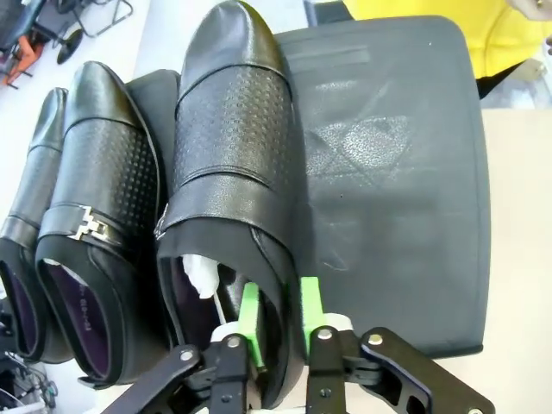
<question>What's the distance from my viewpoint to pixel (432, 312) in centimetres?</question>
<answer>20.1 centimeters</answer>
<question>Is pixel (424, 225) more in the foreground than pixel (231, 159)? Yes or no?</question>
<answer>No</answer>
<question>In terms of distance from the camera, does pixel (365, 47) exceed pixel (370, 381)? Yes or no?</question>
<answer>Yes</answer>
